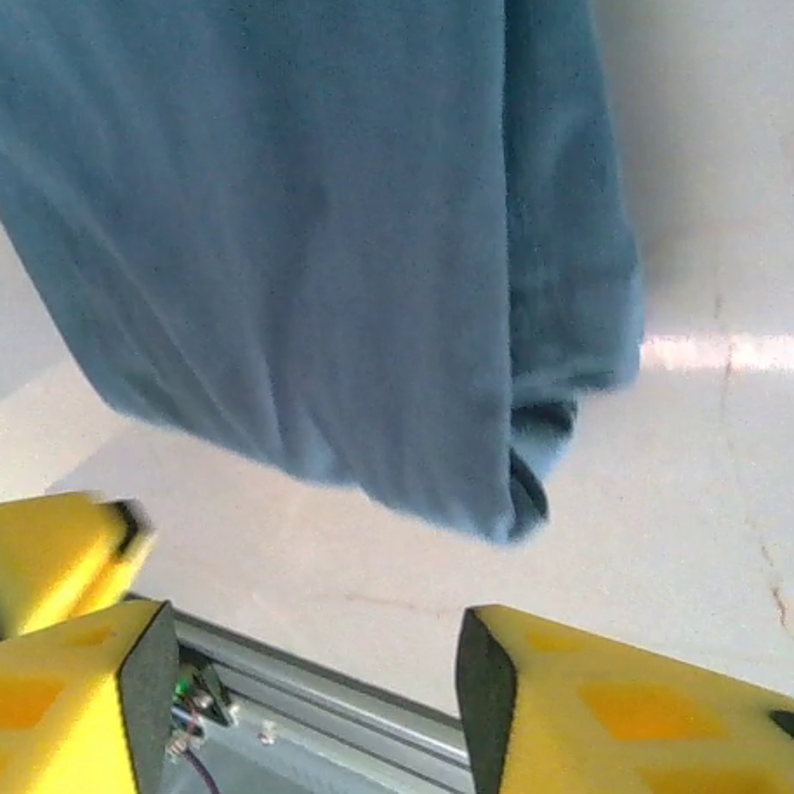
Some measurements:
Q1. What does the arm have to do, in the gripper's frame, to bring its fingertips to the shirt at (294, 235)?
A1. Left 0.006m, then up 0.029m, then forward 0.105m.

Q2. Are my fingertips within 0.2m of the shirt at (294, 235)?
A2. Yes.

